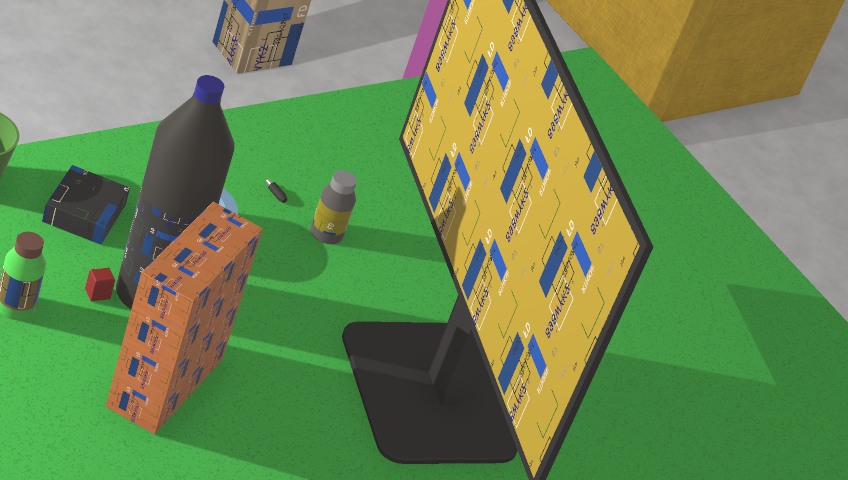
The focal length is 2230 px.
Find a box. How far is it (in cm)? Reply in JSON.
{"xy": [182, 316], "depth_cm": 231.2}
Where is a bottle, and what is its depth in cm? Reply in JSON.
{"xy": [22, 277], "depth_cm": 245.1}
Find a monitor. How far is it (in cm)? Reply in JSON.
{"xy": [505, 251], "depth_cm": 238.5}
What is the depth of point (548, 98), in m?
2.295
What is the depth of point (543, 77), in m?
2.308
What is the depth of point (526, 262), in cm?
233.4
